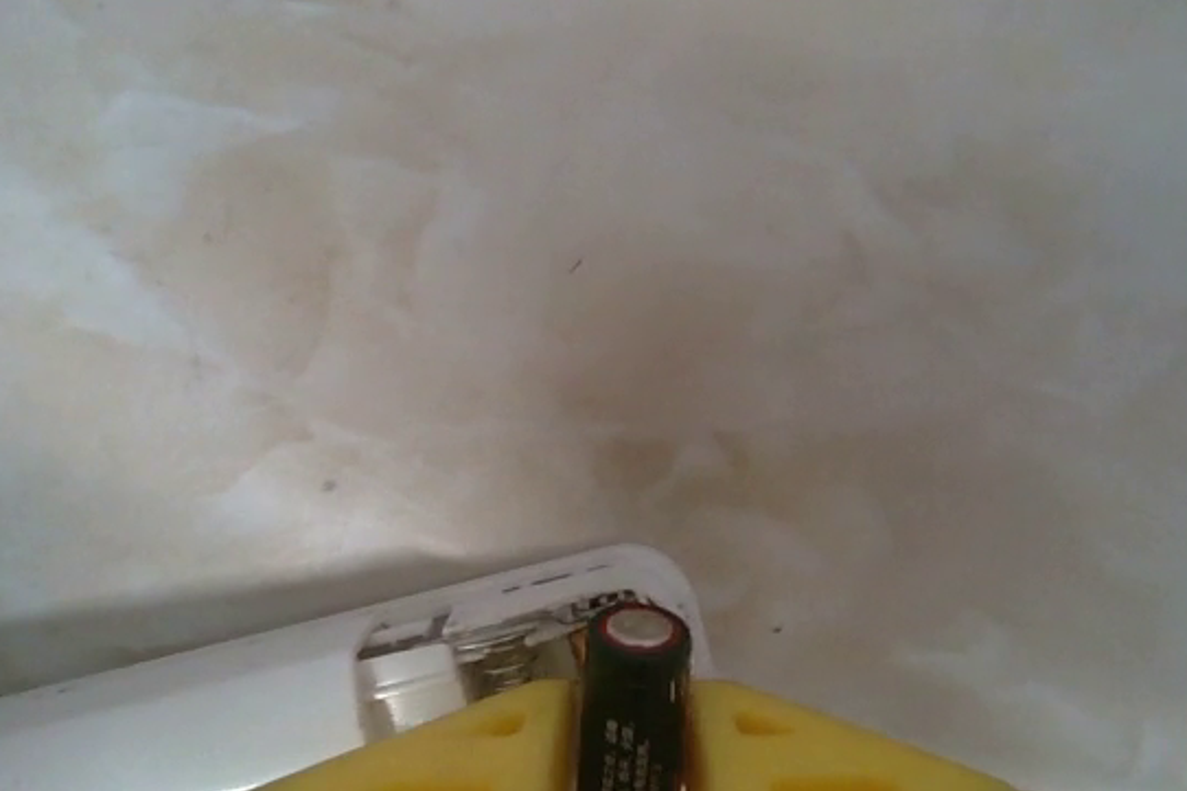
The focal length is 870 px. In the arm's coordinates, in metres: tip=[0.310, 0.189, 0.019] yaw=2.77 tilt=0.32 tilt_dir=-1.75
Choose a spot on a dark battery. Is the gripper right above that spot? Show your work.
Dark battery: pixel (629, 739)
Spot straight below the gripper: (630, 722)
Gap right in the picture ≈ 0.001 m
Gap up in the picture ≈ 0.007 m
Picture right, in the arm's axes = (cos(yaw), sin(yaw)) = (cos(2.77), sin(2.77)) = (-0.932, 0.363)
Picture up, in the arm's axes = (-sin(yaw), cos(yaw)) = (-0.363, -0.932)
Move = gap right · picture right + gap up · picture up = 0.001 · (-0.932, 0.363) + 0.007 · (-0.363, -0.932) = (-0.003, -0.006) m
Goal = tip + move = (0.310, 0.189) + (-0.003, -0.006) = (0.307, 0.183) m
Distance to move = √((-0.003)² + (-0.006)²) = 0.007 m
Lined up (within 0.02 m)? 0.007 < 0.02, so yes
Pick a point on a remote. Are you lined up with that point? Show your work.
Remote: pixel (187, 739)
Spot straight below the gripper: (630, 722)
Gap right in the picture ≈ -0.046 m
Gap up in the picture ≈ 0.000 m
Picture right, in the arm's axes = (cos(yaw), sin(yaw)) = (cos(2.77), sin(2.77)) = (-0.932, 0.363)
Picture up, in the arm's axes = (-sin(yaw), cos(yaw)) = (-0.363, -0.932)
Move = gap right · picture right + gap up · picture up = -0.046 · (-0.932, 0.363) + 0.000 · (-0.363, -0.932) = (0.043, -0.017) m
Goal = tip + move = (0.310, 0.189) + (0.043, -0.017) = (0.353, 0.172) m
Distance to move = √(0.043² + (-0.017)²) = 0.046 m
Lined up (within 0.02 m)? 0.046 ≥ 0.02, so no
